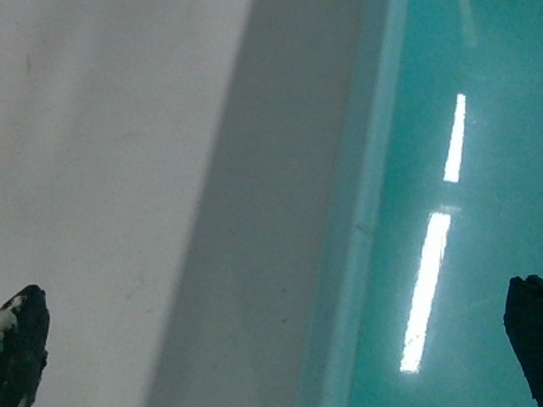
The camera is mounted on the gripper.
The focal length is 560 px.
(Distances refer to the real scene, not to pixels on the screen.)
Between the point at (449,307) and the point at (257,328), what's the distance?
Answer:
2.4 inches.
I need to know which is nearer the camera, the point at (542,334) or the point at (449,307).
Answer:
The point at (542,334).
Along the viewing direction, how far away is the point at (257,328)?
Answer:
7.1 inches.
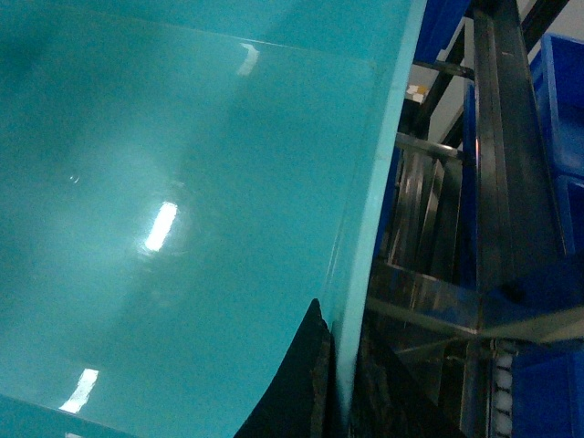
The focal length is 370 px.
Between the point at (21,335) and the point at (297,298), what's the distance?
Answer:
5.2 inches.
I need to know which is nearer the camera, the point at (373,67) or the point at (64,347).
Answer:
The point at (64,347).
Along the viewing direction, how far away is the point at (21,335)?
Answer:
6.8 inches.
